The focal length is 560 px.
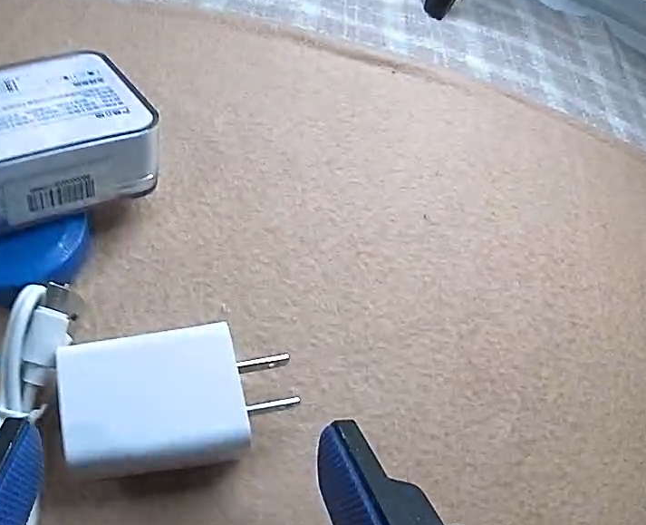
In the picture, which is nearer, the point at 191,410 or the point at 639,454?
the point at 191,410

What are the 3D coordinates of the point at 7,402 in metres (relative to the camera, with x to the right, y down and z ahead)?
(-0.081, 0.037, 0.127)

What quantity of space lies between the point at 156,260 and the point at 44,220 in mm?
39

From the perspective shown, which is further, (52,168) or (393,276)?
(393,276)

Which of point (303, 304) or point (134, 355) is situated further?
point (303, 304)

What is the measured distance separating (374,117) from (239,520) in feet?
0.555

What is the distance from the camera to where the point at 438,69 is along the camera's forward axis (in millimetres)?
269

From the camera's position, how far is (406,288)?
0.632 ft

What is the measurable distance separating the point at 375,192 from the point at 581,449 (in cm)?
12.2

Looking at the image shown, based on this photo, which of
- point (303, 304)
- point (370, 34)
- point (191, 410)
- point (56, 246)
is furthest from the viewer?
point (370, 34)

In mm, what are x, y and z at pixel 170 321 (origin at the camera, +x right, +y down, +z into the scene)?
(-46, 18, 164)

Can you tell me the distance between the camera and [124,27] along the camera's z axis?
23.6 centimetres

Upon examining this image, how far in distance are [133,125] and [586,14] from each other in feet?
1.238

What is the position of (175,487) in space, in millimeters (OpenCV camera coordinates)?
(-38, 61, 139)

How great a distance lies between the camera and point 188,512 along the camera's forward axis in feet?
0.448

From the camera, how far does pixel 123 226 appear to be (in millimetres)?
178

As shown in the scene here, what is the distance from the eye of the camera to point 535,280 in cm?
21.1

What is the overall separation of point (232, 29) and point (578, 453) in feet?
0.763

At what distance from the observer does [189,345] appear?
138 mm

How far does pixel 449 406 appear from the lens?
0.173 meters

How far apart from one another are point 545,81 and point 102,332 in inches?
10.82

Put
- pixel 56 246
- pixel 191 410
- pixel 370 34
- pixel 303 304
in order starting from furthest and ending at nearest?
pixel 370 34 > pixel 303 304 > pixel 56 246 > pixel 191 410

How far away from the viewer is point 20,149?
0.451ft
